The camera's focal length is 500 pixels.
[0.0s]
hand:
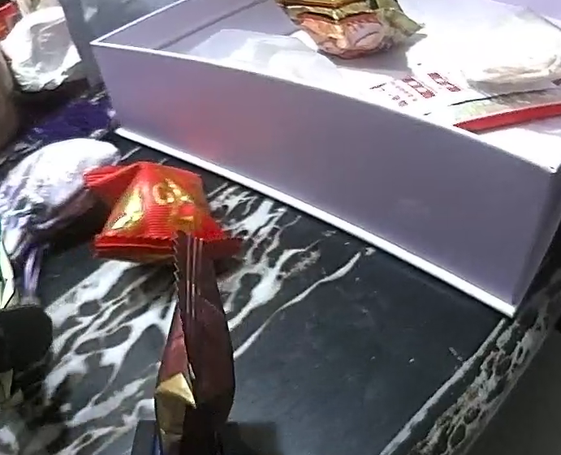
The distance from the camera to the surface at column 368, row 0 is 25.1 centimeters.
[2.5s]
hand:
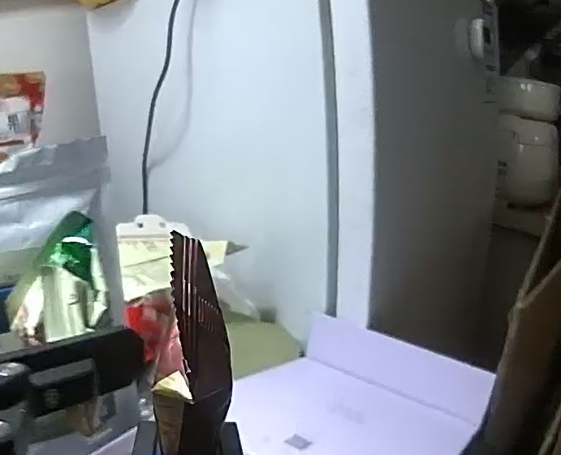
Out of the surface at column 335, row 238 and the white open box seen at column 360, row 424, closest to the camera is the white open box seen at column 360, row 424.
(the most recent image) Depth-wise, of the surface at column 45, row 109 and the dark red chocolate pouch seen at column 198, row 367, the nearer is the dark red chocolate pouch seen at column 198, row 367.
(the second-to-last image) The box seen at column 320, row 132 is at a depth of 17.2 centimeters.
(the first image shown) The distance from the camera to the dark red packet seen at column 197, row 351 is 8.8 centimeters.
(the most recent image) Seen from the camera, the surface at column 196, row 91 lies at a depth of 61.1 centimeters.
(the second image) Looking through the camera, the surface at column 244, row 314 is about 61.1 centimeters away.
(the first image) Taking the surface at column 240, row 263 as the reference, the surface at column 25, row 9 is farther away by 16.2 centimeters.
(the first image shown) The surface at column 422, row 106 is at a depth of 23.8 centimeters.
